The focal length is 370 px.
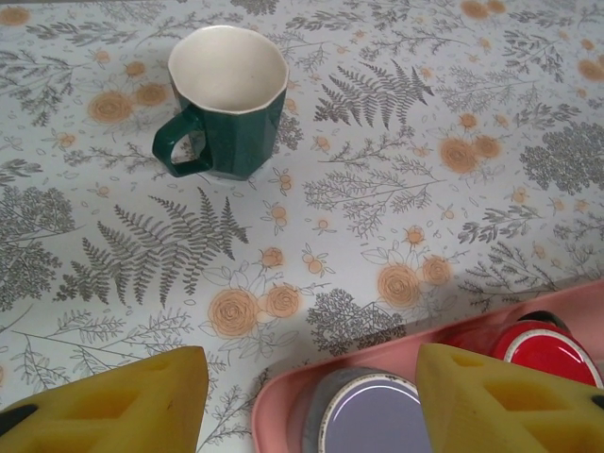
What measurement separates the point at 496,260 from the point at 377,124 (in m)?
0.19

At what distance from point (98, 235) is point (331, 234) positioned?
0.20 metres

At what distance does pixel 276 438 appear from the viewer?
0.26 meters

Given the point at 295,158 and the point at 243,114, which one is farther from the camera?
the point at 295,158

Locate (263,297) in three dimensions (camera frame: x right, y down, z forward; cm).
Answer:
(-3.5, 5.9, 30.9)

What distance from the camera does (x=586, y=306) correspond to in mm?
349

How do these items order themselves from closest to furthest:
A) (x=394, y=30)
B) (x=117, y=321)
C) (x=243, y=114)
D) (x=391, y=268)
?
(x=243, y=114), (x=117, y=321), (x=391, y=268), (x=394, y=30)

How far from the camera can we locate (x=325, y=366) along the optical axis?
0.935 ft

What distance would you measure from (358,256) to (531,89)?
0.35 meters

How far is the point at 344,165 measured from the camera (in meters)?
0.38

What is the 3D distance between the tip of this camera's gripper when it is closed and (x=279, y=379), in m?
0.20

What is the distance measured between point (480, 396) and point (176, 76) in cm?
26.1

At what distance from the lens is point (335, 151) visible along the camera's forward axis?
38.1 cm

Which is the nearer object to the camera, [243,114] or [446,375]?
[446,375]

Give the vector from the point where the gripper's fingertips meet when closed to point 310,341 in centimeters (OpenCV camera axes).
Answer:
(0.3, 5.9, 20.7)

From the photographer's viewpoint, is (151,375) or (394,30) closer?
(151,375)

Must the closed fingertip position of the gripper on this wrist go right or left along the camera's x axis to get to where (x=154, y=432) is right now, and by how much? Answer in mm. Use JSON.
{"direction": "left", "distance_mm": 28}

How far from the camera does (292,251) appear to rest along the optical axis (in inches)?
12.97

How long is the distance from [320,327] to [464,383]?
24.4cm

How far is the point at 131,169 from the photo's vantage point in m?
0.34

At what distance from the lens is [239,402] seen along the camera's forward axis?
10.80 inches

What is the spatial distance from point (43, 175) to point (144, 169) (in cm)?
8.5

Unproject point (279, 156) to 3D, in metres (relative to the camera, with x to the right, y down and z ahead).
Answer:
(-0.025, -0.071, 0.368)

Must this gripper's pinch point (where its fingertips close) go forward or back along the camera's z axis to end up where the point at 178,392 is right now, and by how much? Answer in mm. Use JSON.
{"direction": "back", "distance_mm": 18}

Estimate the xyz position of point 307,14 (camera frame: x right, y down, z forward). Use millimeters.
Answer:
(2, -268, 460)

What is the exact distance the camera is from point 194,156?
347 millimetres

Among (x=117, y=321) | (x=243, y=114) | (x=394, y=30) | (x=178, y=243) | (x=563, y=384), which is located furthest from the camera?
(x=394, y=30)
